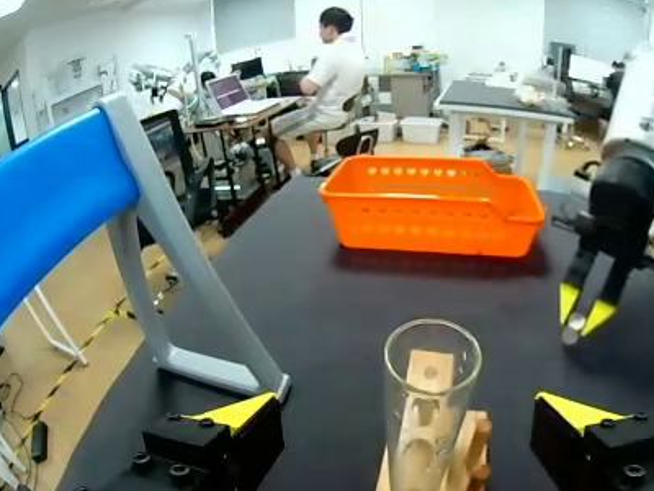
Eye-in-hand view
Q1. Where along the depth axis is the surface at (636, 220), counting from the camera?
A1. 21 centimetres, roughly.

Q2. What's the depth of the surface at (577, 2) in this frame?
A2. About 309 centimetres from the camera.

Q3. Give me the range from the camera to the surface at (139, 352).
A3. Depth: 37 centimetres.

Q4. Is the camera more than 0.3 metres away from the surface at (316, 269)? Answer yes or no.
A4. Yes

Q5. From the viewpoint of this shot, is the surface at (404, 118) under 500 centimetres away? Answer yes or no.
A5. Yes

